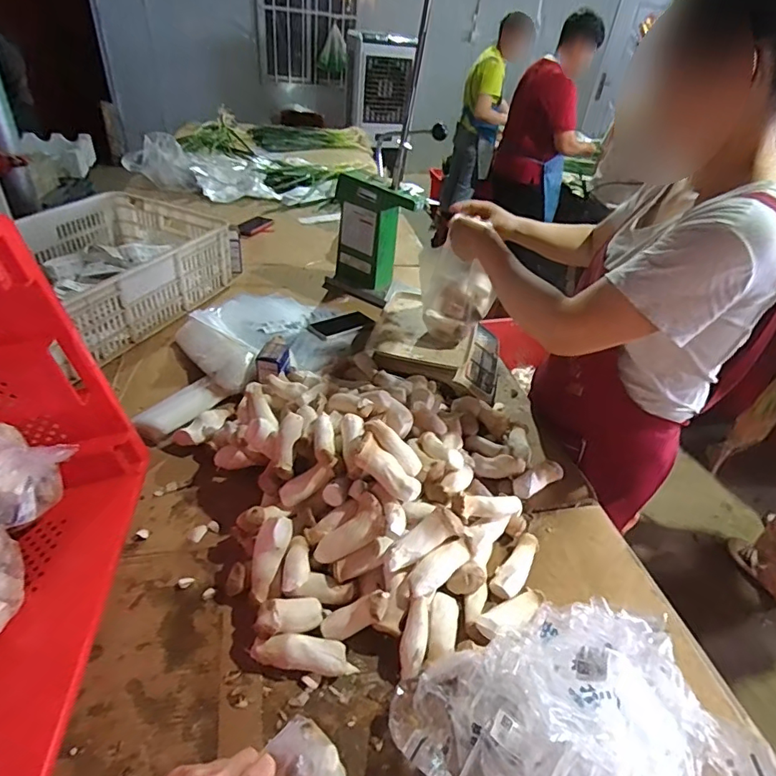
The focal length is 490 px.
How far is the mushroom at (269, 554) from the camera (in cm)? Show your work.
Edges: (286, 516), (253, 598)
True span ≈ 11.9 cm
Span in pixels = √((286 - 253)² + (598 - 516)²) = 88 px
Depth = focal length × true span / span in pixels = 490 × 11.9 / 88 = 66.3 cm
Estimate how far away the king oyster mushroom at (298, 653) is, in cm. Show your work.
Edges: (249, 652), (358, 669)
True span ≈ 13.5 cm
Span in pixels = √((358 - 249)² + (669 - 652)²) = 110 px
Depth = focal length × true span / span in pixels = 490 × 13.5 / 110 = 60.1 cm
